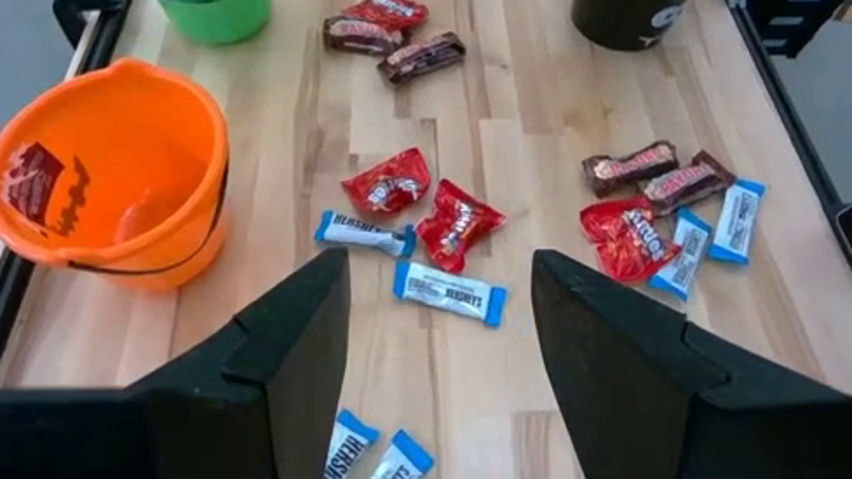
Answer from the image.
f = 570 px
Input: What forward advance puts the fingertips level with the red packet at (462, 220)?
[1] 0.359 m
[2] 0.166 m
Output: [1] 0.359 m
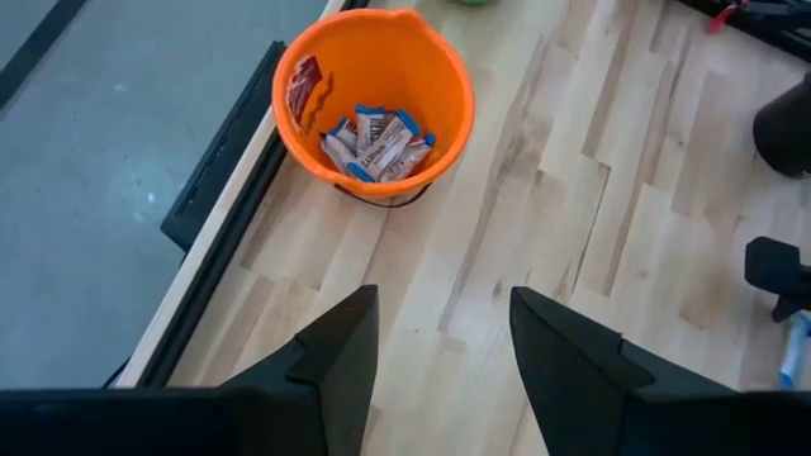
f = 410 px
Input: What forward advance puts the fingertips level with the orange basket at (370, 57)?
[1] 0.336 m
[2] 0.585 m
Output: [1] 0.336 m
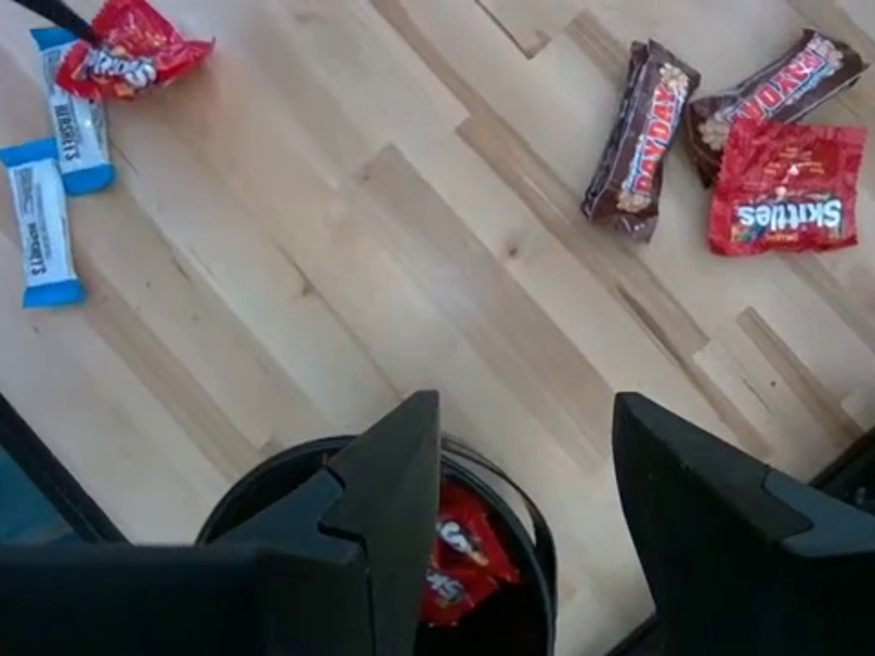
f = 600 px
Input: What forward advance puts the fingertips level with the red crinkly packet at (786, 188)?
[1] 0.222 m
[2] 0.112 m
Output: [1] 0.222 m
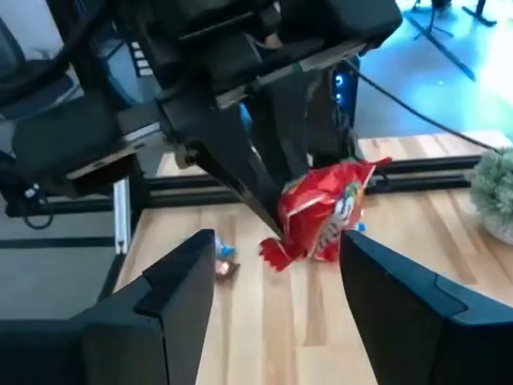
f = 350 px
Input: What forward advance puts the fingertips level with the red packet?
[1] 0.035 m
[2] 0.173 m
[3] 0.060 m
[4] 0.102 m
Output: [1] 0.035 m
